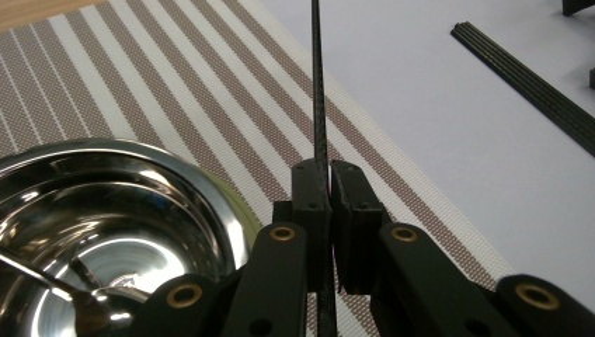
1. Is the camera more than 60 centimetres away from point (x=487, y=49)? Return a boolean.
False
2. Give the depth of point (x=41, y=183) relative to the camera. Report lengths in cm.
~13.2 centimetres.
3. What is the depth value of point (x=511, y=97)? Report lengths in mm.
~241 millimetres.
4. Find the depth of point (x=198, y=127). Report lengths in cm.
~20.1 centimetres.
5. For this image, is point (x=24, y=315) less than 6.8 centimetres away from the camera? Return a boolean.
False
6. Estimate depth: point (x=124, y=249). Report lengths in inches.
~6.2 inches.
